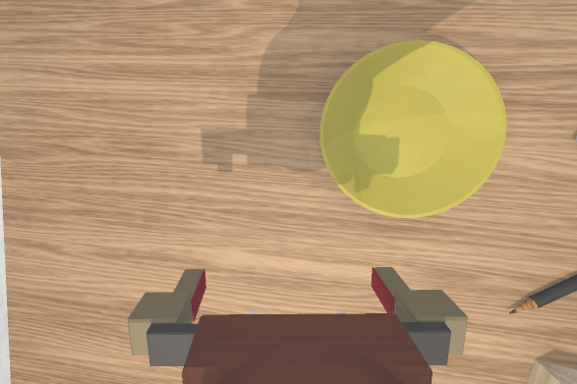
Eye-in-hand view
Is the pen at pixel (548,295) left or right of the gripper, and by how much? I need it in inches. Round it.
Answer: Centering the tool tip on the pen at pixel (548,295) calls for a sideways translation of 9 inches to the right.
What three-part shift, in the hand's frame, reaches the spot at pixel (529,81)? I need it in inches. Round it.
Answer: I can touch the spot at pixel (529,81) with my fingertips by moving 8 inches to the right, 5 inches up and 4 inches forward.
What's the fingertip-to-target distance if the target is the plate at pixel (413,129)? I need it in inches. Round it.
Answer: The plate at pixel (413,129) lies roughly 7 inches from the fingertips.
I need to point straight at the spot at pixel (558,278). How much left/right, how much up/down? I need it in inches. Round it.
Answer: The end effector points straight at the spot at pixel (558,278) after shifting 9 inches to the right and 2 inches down.
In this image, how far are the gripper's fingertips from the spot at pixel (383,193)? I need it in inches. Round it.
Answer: Measured from the fingertips, the spot at pixel (383,193) is 5 inches away.
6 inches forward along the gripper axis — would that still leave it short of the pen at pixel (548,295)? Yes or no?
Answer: no
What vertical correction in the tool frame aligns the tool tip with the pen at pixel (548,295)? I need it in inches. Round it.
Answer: Seen from the wrist camera, the pen at pixel (548,295) sits off the gripper axis vertically, at 2 inches down.
